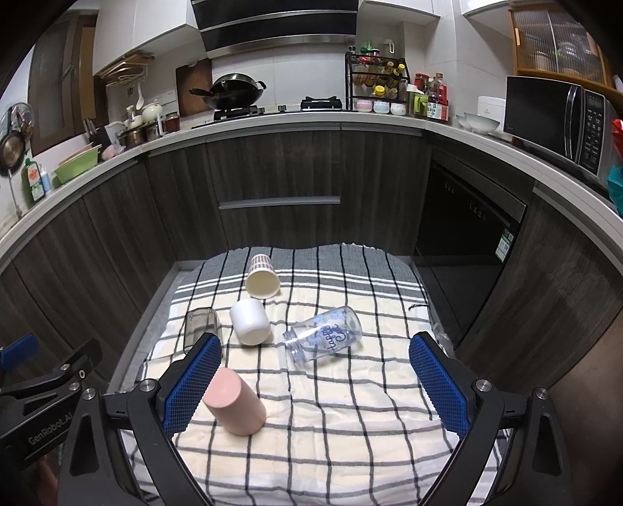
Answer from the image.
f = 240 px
**Question:** Estimate depth: the checked cloth located at <331, 428>. Give it in inches.
**Answer:** 11.4 in

**Question:** How far back from the lens is the point at <224, 181> in inches?
**Answer:** 39.5 in

**Question:** Is the separation between the point at <407, 224> and the camera under 70 in? (yes/no)
**Answer:** yes

**Question:** Check the photo: how much farther is the point at <368, 249> than the point at <216, 284> in inches?
**Answer:** 3.7 in

**Question:** Tell me the distance from the viewpoint to the point at <448, 281>. Give it in inches.
**Answer:** 32.8 in

**Question:** Work out how far the point at <386, 455> is from the camera's viewpoint. Give it in inches.
**Answer:** 9.8 in

